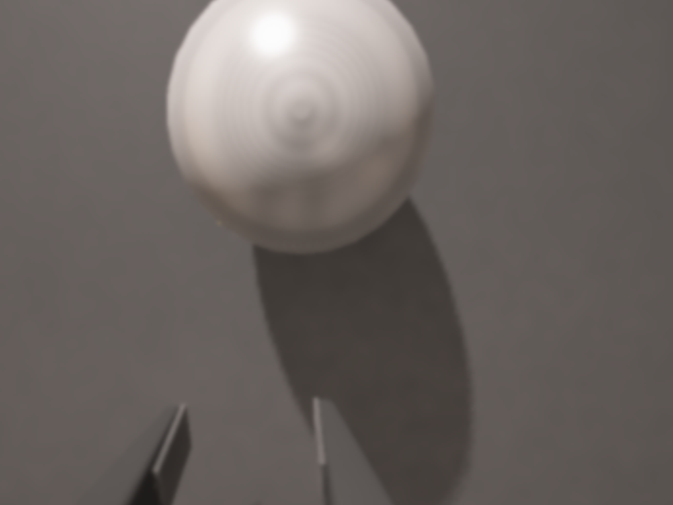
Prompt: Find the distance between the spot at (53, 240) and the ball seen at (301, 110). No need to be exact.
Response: approximately 7 centimeters

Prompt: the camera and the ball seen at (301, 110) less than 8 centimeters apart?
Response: yes

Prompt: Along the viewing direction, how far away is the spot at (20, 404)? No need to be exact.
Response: approximately 10 centimeters

